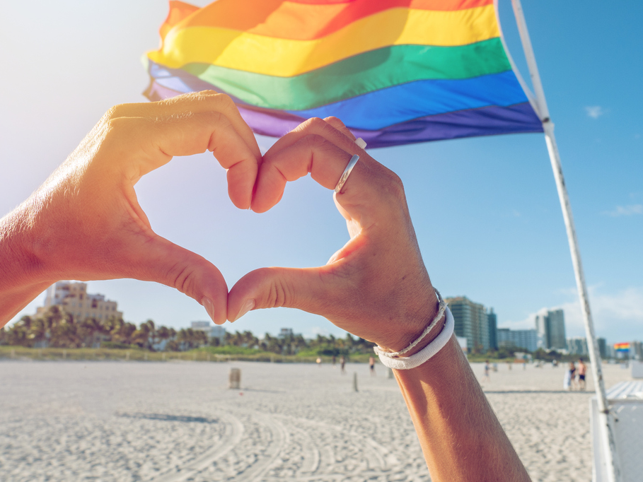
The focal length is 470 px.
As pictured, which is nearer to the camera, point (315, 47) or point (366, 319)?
point (366, 319)

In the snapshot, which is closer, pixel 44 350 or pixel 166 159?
pixel 166 159

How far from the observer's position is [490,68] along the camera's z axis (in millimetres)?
4403

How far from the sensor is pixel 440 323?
3.61ft

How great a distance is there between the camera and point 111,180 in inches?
39.4

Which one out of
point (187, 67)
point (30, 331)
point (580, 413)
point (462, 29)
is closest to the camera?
point (462, 29)

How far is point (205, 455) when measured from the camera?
9931 mm

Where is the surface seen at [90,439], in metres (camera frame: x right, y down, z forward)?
(-5.21, 4.48, 11.36)

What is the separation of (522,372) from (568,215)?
170ft

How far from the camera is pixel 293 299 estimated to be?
1008 mm

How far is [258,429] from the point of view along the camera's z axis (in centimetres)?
1290

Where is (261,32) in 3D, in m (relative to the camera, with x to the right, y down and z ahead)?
(-0.66, -2.32, 5.16)

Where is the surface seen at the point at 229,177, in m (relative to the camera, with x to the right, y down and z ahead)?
(-0.23, -0.16, 1.21)

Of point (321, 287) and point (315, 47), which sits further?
point (315, 47)

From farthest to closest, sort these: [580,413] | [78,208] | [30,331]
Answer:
[30,331] > [580,413] > [78,208]

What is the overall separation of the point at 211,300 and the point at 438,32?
4.55 meters

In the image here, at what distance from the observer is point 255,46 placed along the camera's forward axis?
5238 mm

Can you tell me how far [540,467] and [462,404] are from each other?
9819mm

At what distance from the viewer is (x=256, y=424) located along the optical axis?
13.7m

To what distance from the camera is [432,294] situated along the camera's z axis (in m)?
1.14

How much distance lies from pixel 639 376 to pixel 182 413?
29.3 metres

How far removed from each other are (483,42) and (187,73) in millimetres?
3298

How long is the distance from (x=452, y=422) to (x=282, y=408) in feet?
55.7
